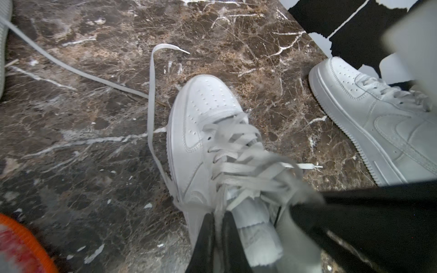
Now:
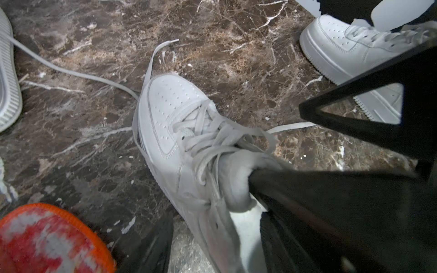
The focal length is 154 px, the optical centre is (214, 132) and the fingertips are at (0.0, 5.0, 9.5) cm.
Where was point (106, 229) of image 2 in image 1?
[66, 256]
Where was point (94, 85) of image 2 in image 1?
[89, 84]
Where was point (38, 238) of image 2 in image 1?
out of view
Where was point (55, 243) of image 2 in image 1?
[1, 267]
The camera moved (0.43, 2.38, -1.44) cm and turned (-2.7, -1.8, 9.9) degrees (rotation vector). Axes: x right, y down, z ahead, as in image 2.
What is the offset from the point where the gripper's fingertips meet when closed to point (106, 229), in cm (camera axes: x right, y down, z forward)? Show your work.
Match in image 1: (66, 256)
Lens distortion: small
With the camera's turn undone = (66, 256) rotated by (2.7, 1.8, -9.9) degrees = (101, 263)
Disparity in y = 263 - 229 = 34 px
Pixels from centre = 263 - 132 = 131 px
Depth = (focal length · move down - pixels from centre · move ahead) / disparity = (154 · 2.38 - 131 · (-1.44)) / 34 = (366.52 - (-188.64)) / 34 = 555.16 / 34 = 16.3 cm
Right of the camera ≈ -11.5 cm
Down from the camera ≈ 9.7 cm
Offset = (right, down, depth) - fingertips = (-11.5, 9.7, 16.3) - (0.0, 5.0, 9.5) = (-11.5, 4.7, 6.8) cm
Would the fingertips close on that exact spot? no
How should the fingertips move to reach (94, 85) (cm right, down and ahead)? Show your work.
Match in image 1: (89, 84)
Lens distortion: small
With the camera's turn undone = (89, 84) rotated by (2.7, 1.8, -9.9) degrees = (88, 99)
Disparity in y = 99 - 85 = 14 px
Pixels from centre = 99 - 132 = -33 px
Depth = (focal length · move down - pixels from centre · move ahead) / disparity = (154 · 2.38 - (-33) · (-1.44)) / 14 = (366.52 - 47.52) / 14 = 319 / 14 = 22.8 cm
Right of the camera ≈ -17.9 cm
Down from the camera ≈ -6.5 cm
Offset = (right, down, depth) - fingertips = (-17.9, -6.5, 22.8) - (0.0, 5.0, 9.5) = (-17.9, -11.5, 13.3) cm
Would the fingertips close on that exact spot? no
